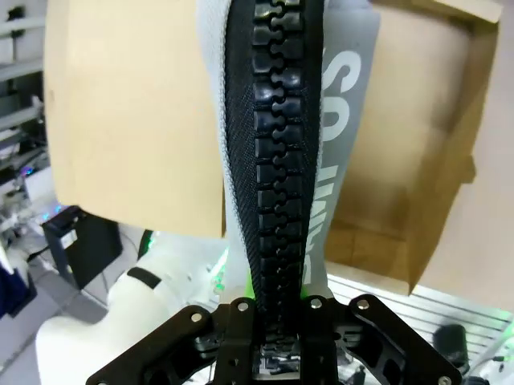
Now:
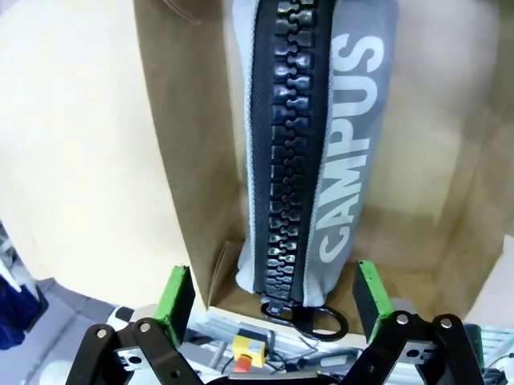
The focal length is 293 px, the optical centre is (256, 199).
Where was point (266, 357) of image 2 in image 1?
hidden
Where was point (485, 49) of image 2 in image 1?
[445, 61]
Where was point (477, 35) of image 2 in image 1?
[439, 51]
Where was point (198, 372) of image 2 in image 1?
hidden
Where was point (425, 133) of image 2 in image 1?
[399, 120]
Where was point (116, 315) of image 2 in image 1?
[125, 275]
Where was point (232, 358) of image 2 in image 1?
hidden
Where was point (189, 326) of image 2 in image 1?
hidden
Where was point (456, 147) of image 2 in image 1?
[423, 132]
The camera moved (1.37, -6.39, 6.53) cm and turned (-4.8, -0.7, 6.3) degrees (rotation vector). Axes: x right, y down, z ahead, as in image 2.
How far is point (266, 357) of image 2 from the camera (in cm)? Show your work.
Match in image 1: hidden, so can't triangulate
Estimated depth ≈ 67.9 cm
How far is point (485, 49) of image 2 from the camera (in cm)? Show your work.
Match in image 1: (445, 61)
Lens distortion: too large to triangulate
Estimated depth ≈ 12.2 cm
